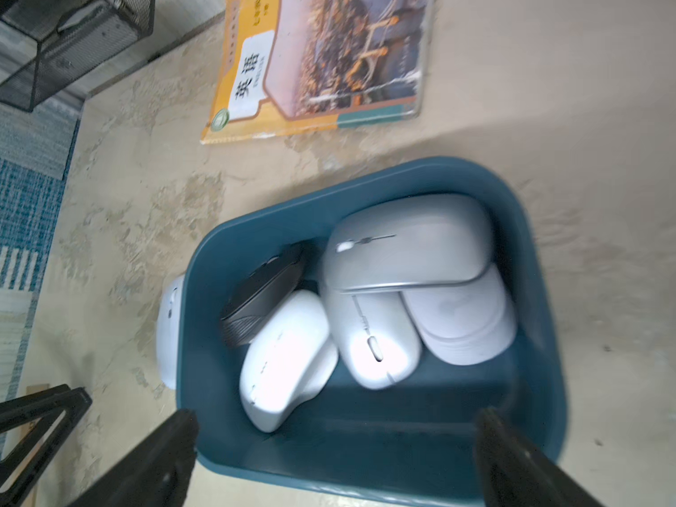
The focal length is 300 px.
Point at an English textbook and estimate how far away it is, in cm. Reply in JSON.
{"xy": [319, 63], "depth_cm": 30.0}
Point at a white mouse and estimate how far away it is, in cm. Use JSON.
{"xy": [167, 331], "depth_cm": 31.1}
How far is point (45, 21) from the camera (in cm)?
46.8
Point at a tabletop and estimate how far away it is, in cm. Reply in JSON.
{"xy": [631, 179], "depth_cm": 18.1}
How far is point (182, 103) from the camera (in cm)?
43.0
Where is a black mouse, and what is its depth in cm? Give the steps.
Location: (265, 295)
Edges: (247, 277), (278, 304)
Size in pixels = sqrt((278 - 247)^2 + (304 - 277)^2) = 41 px
True size ≈ 3.5 cm
Distance = focal length * true size / size in pixels = 300 * 3.5 / 41 = 25.6 cm
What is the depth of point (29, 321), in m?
0.56
